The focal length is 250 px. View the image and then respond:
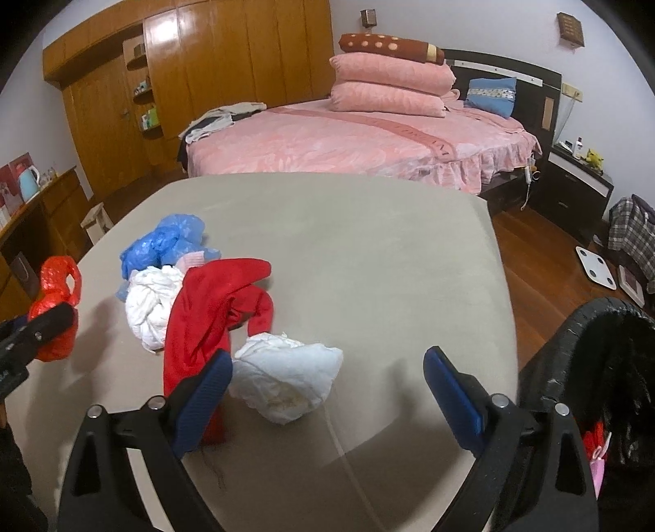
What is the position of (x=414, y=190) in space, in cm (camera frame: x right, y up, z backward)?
(11.4, 11.6, -30.2)

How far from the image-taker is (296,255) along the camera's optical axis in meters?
0.222

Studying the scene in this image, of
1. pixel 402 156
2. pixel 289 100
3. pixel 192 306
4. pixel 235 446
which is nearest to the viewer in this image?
pixel 235 446

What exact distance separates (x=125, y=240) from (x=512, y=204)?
1675mm

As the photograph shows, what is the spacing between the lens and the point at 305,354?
0.399ft

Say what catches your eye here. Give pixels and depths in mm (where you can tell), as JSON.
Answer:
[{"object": "black-lined bin", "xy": [594, 368]}, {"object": "crumpled white wad", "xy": [287, 377], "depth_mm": 114}, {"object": "pink bed", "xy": [348, 143], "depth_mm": 638}, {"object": "blue plastic bag", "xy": [168, 241], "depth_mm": 199}, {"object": "red cloth", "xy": [208, 310], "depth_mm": 144}, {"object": "dark nightstand", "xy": [581, 179]}]

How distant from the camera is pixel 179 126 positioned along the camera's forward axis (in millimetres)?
2092

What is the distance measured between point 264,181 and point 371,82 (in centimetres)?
108.4

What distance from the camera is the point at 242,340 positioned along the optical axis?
16.2 cm

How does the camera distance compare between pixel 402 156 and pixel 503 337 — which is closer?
pixel 503 337

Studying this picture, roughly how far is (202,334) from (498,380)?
19.0 cm

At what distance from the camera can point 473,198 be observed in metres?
0.295

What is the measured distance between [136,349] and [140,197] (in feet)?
8.838

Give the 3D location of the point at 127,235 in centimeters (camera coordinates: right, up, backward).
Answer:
(-31.2, 6.8, -29.7)

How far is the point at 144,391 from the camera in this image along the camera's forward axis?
0.131 m

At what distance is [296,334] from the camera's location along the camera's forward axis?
0.164 metres

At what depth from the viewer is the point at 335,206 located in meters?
0.280

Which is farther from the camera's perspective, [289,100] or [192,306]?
[289,100]
